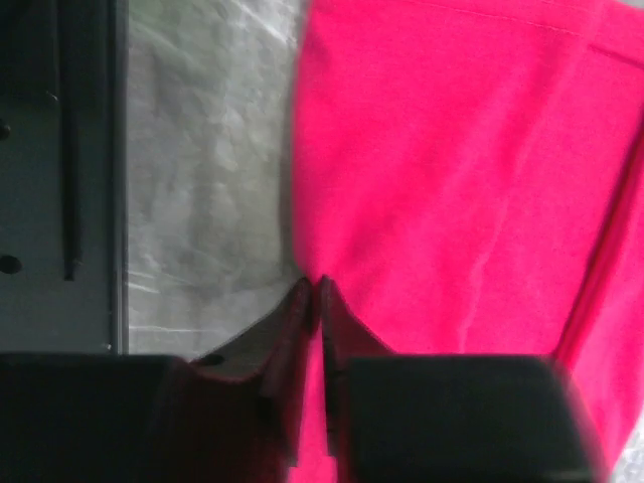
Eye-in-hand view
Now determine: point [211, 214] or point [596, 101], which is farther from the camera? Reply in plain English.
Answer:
Of point [211, 214] and point [596, 101], the one sitting further away is point [596, 101].
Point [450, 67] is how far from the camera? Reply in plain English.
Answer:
Point [450, 67] appears at a camera distance of 143 millimeters.
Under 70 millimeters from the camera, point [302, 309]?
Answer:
No
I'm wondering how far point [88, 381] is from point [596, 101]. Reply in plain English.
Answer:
Point [88, 381] lies at a distance from point [596, 101] of about 201 millimeters.
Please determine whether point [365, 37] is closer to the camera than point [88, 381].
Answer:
No
